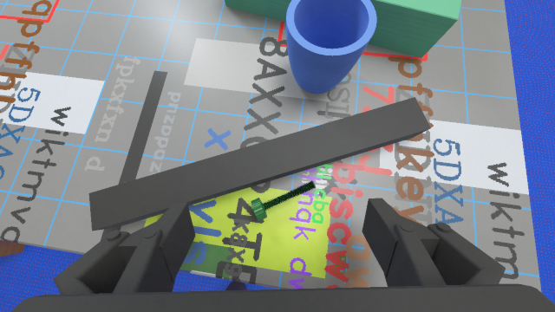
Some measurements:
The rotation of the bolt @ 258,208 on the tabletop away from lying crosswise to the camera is 24 degrees.
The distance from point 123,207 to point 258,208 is 85 mm.
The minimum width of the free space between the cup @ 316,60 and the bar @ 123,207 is 26 mm.
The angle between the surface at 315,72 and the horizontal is 86 degrees.
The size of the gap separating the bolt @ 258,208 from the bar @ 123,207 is 9 mm.
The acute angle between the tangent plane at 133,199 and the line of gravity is 90 degrees.
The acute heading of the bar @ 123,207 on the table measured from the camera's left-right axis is 17 degrees.
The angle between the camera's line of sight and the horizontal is 77 degrees.
